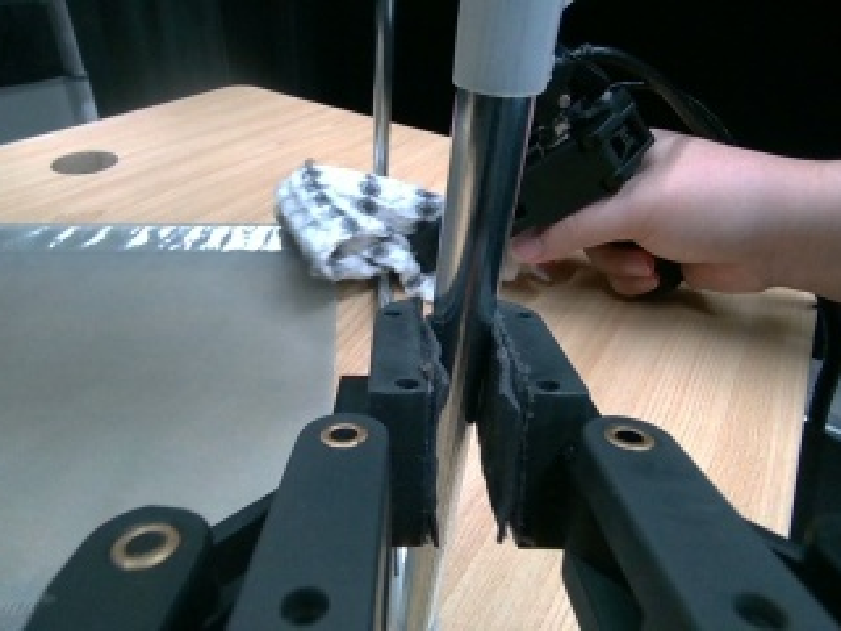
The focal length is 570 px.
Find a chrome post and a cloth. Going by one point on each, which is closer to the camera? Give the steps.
Chrome post: at (482, 198), depth: about 8.5 cm
Cloth: at (353, 219), depth: about 32.0 cm
Compare the depths: 8.5 < 32.0
Closer: chrome post
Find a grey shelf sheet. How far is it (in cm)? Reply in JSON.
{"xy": [77, 366], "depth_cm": 26.7}
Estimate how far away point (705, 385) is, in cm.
27.9
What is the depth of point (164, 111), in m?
0.569
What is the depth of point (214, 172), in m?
0.457
